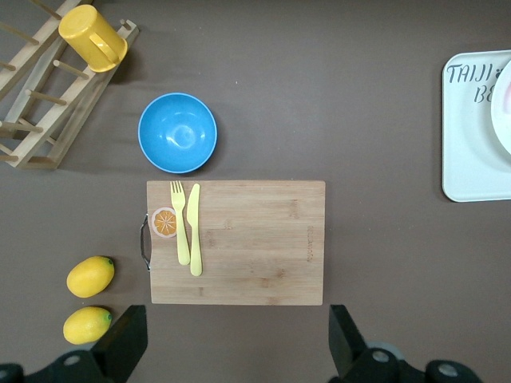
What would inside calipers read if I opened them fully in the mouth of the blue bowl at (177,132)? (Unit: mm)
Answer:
124
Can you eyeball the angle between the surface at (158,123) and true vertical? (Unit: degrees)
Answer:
51
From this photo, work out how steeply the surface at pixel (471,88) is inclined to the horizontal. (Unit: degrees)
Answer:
1
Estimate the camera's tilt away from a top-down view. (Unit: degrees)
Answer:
5
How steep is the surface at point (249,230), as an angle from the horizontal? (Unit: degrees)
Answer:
1
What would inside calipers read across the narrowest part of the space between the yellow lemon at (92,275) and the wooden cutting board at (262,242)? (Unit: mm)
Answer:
63
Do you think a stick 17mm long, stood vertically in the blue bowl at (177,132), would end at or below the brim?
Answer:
Yes
